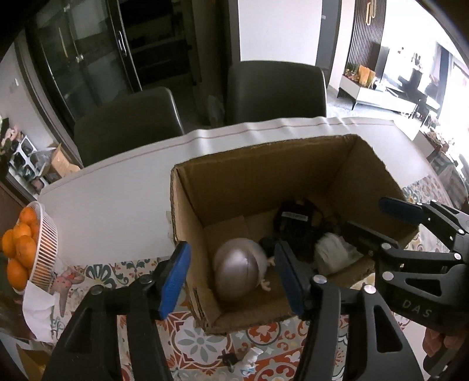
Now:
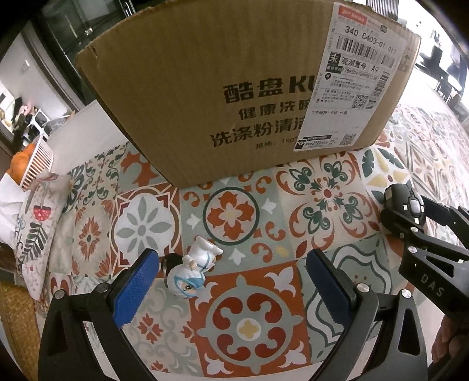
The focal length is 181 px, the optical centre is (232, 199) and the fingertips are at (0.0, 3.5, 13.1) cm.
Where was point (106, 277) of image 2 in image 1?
[173, 368]
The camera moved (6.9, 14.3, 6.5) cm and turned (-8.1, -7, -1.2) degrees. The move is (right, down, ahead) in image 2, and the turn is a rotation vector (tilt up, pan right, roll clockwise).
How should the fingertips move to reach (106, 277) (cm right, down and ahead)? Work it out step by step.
Same point in image 1: (173, 368)
Lens distortion: large, but it has little effect on this depth
Without the rotation = (173, 368) rotated by (8.1, 7, 1.2) degrees = (199, 321)
Shift in x = 199 − 106 = 93 px
Pixels from centre = 199 − 232 = -33 px
Depth = (focal length × move right − pixels from centre × move ahead) / shift = (181 × 6.9 − (-33) × 6.5) / 93 = (1248.9 − (-214.5)) / 93 = 1463.4 / 93 = 15.7 cm
Right of the camera ≈ -14.6 cm
Down from the camera ≈ 9.1 cm
Offset = (right, down, depth) − fingertips = (-14.6, 9.1, 15.7) − (0.0, 3.5, 13.1) = (-14.6, 5.6, 2.6) cm
Between the fingers? no
